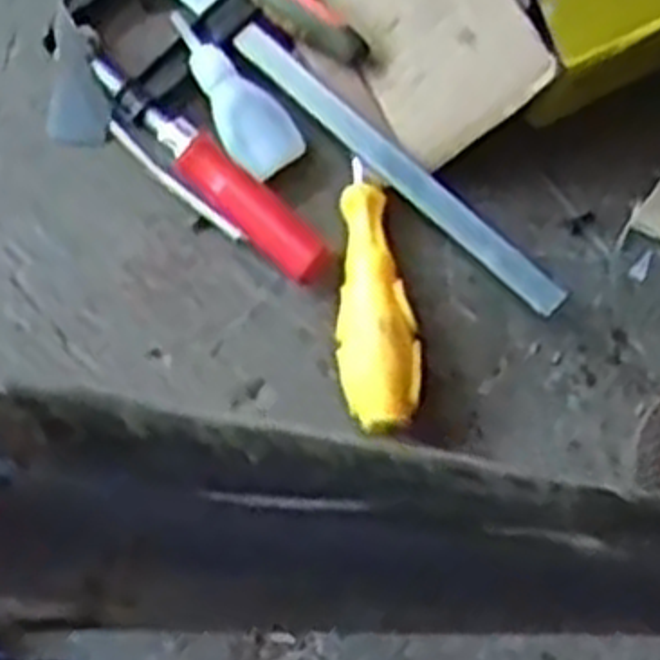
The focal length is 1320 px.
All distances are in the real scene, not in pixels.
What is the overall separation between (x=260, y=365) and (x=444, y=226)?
0.10m

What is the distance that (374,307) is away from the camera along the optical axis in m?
0.54

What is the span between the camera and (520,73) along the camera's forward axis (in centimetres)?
53.5

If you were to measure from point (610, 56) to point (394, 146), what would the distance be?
97mm

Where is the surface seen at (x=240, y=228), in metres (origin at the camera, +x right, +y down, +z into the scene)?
(-0.038, -0.043, 0.563)

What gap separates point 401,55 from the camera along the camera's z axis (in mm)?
566

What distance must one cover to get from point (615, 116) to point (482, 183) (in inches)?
2.64

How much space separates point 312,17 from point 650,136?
0.519 feet

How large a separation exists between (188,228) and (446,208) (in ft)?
0.36

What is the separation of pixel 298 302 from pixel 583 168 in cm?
13.6

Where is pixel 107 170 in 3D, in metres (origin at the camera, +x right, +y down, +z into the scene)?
(-0.098, -0.070, 0.577)

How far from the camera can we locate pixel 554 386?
1.868ft

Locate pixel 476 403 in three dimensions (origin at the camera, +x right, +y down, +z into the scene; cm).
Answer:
(6.3, 3.2, 56.9)

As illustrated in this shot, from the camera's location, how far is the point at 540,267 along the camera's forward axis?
563 mm

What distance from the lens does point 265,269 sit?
56.5 centimetres

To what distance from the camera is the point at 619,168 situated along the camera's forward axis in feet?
1.92

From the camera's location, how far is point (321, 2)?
576 mm

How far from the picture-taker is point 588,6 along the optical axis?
0.57 m
